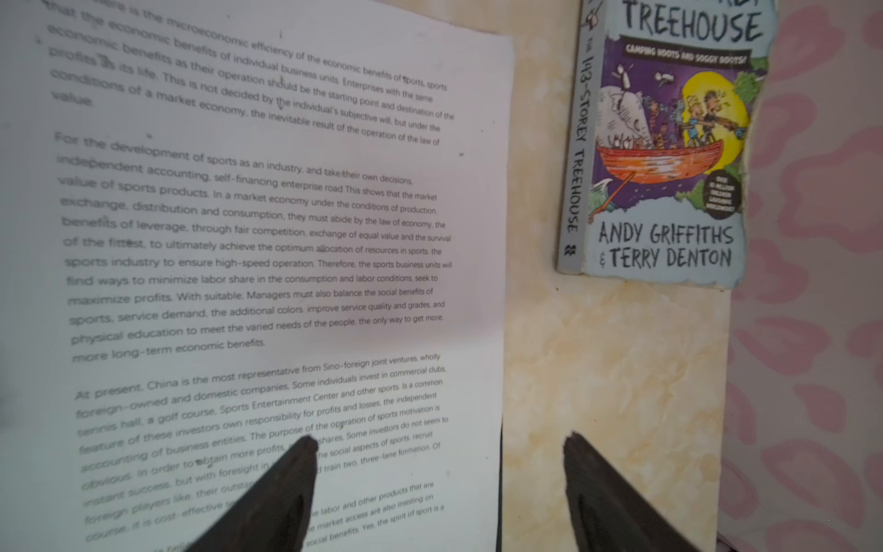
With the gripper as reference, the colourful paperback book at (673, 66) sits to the right.
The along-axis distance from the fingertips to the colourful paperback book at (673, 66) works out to 0.161 metres.
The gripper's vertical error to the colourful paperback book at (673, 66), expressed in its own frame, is 0.110 metres up.
